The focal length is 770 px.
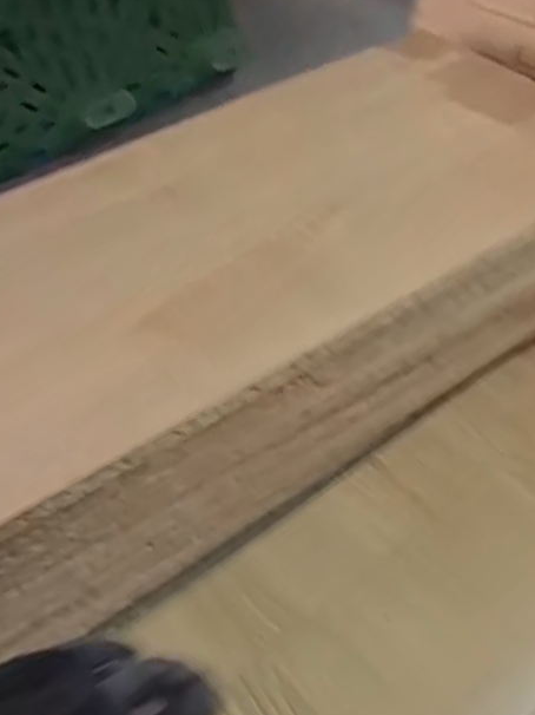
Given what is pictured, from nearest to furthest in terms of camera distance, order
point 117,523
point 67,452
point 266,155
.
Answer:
point 67,452 < point 117,523 < point 266,155

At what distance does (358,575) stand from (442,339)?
0.426 feet

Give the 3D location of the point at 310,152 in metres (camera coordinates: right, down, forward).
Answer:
(0.023, -0.115, 0.449)

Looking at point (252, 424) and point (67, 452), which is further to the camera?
point (252, 424)

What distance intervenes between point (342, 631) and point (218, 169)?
0.836ft

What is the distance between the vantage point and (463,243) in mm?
388

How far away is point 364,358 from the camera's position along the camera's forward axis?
1.245 ft

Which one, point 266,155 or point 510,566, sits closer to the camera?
point 510,566

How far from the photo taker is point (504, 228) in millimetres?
397

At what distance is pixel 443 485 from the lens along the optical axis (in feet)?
1.424

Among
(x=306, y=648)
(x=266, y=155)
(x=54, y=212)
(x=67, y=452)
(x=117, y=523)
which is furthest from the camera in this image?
(x=266, y=155)

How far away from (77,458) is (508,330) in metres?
0.276

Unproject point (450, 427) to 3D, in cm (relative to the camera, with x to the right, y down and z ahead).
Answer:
(10.6, 4.2, 46.4)

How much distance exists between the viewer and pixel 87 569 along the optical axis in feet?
1.113

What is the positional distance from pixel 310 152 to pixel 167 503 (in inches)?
8.61

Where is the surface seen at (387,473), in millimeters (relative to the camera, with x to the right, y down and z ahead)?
(66, 65, 436)

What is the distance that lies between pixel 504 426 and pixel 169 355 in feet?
0.735

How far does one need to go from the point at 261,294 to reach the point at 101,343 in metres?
0.078

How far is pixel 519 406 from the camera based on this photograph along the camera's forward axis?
47.6 centimetres

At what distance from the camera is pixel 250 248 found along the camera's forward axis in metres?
0.388

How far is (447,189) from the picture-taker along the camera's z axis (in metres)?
0.421

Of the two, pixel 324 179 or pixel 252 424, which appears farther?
pixel 324 179

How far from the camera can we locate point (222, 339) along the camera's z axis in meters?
0.344
